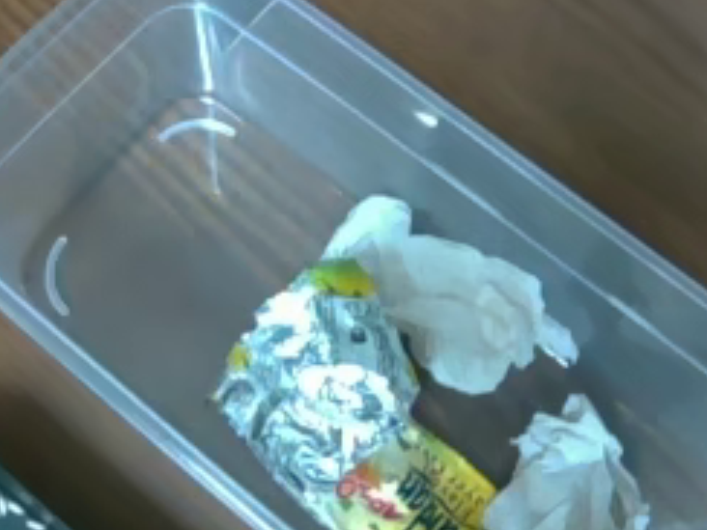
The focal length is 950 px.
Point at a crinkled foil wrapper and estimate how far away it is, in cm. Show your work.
Position in the image: (317, 392)
Opposite edges: (243, 439), (387, 323)
Size in the image = √((387 − 243)² + (439 − 323)²) = 185 px
Real size ≈ 6.7 cm
Depth = focal length × real size / size in the image = 950 × 6.7 / 185 = 34.4 cm
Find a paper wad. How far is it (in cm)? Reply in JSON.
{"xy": [569, 516], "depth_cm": 31.8}
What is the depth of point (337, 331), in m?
0.317
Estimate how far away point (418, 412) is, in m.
0.350
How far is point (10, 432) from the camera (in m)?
0.339
